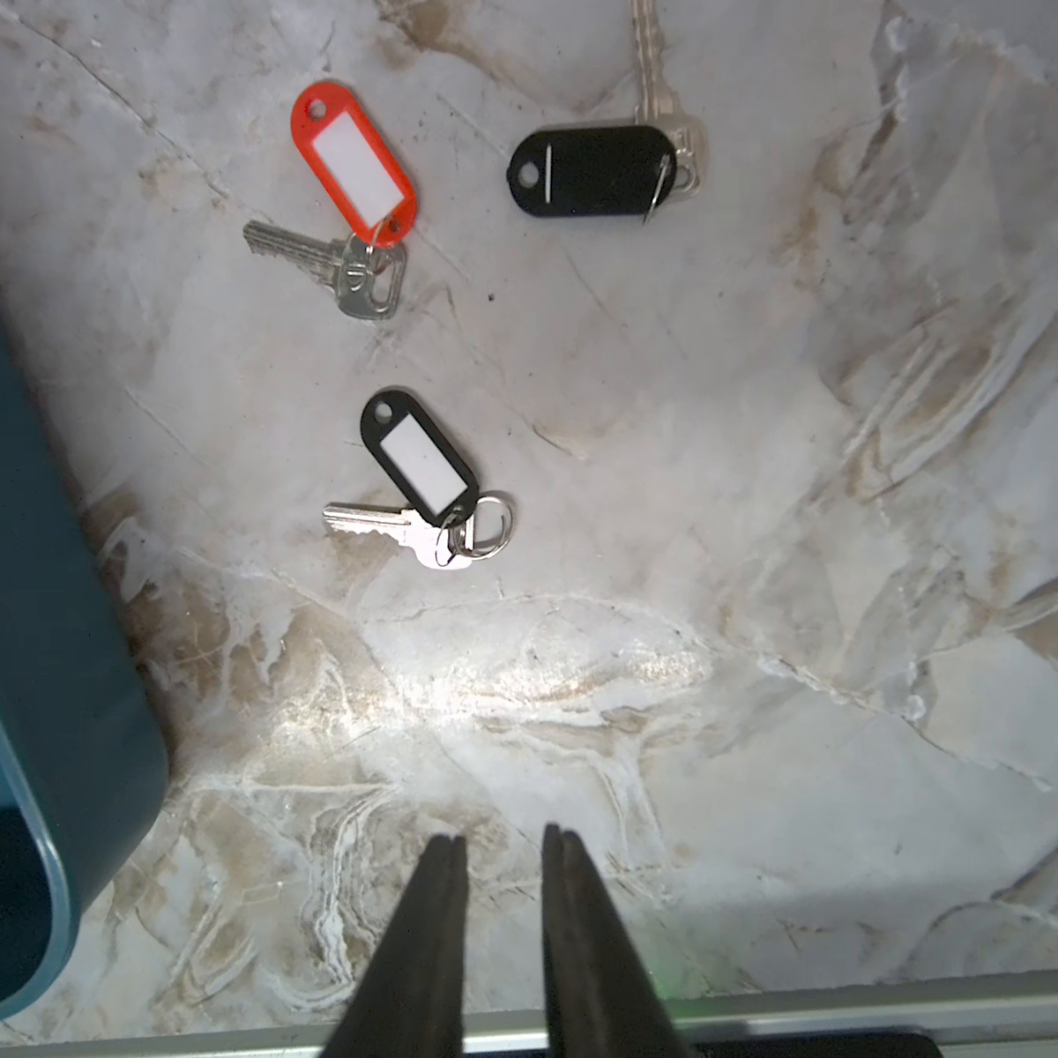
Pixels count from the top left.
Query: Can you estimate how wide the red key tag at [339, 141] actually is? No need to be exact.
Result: about 22 mm
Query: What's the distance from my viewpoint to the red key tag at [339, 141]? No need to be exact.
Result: about 180 mm
